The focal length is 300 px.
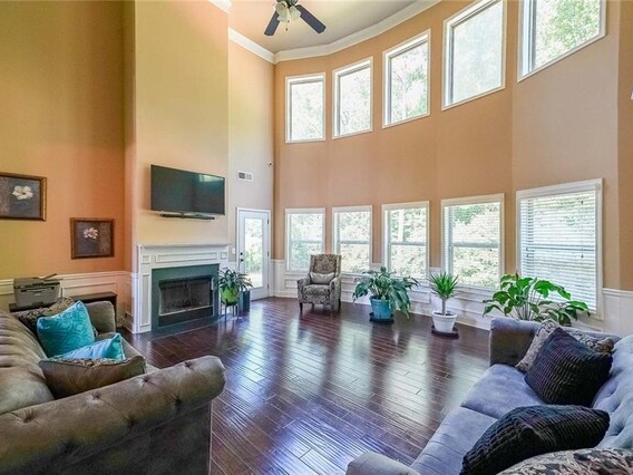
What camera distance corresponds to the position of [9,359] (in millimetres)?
1410

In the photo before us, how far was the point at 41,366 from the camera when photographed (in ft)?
4.62

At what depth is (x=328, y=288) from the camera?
5.98 meters

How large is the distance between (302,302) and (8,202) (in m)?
4.66

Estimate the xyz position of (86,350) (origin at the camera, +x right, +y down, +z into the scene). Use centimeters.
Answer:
(-141, 69, 186)

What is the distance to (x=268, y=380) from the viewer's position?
10.2ft

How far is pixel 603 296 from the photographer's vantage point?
11.5 ft

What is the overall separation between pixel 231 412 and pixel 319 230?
498cm

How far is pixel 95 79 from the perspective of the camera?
467cm

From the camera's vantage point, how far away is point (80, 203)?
4.55 metres

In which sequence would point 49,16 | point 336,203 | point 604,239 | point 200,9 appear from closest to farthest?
1. point 604,239
2. point 49,16
3. point 200,9
4. point 336,203

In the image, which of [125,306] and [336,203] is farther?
[336,203]

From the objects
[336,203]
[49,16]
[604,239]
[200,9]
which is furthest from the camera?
[336,203]

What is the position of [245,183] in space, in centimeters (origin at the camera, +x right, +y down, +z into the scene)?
(-160, -122, 681)

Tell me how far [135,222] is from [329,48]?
18.7ft

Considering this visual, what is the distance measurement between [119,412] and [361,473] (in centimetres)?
101

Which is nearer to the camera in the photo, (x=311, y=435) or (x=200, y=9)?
(x=311, y=435)

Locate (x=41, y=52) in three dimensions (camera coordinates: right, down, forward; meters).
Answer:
(-3.81, -2.56, 4.19)

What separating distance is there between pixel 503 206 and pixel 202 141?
511 cm

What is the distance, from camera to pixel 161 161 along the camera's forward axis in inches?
192

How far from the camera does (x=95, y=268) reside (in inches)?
184

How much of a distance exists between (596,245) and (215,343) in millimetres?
4919

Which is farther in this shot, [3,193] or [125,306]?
[125,306]
